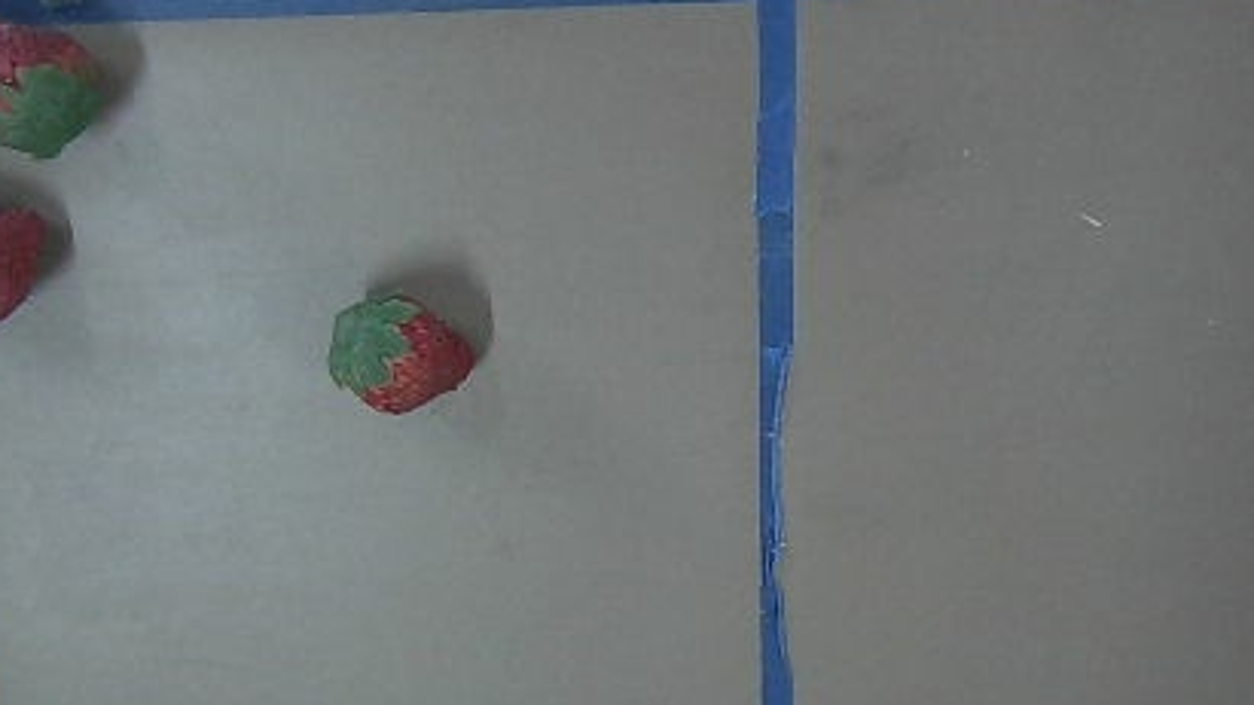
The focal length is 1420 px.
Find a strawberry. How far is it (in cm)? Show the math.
Location: (401, 358)
Edge pixels: (339, 314), (444, 393)
Span in pixels = √((444 − 339)² + (393 − 314)²) = 131 px
Actual span ≈ 3.4 cm
Depth = focal length × actual span ÷ span in pixels = 1420 × 3.4 ÷ 131 = 36.9 cm
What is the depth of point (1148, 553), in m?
0.42
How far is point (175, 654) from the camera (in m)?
0.42
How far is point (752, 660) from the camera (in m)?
0.43
